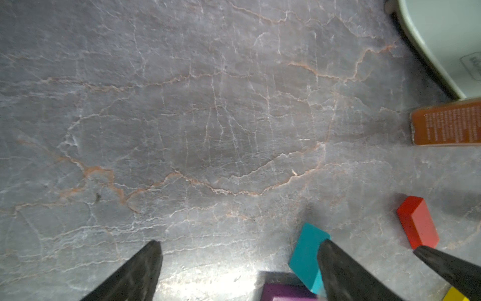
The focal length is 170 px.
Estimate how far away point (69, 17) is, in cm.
10.2
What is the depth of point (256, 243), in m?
0.143
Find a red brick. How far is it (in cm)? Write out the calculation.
Location: (413, 211)
Endpoints: (404, 228), (431, 218)
Span in pixels = sqrt((431 - 404)^2 + (228 - 218)^2) = 29 px
True span ≈ 3.3 cm
Distance from the camera = focal length * true span / span in pixels = 170 * 3.3 / 29 = 19.3 cm
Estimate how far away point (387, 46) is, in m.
0.189
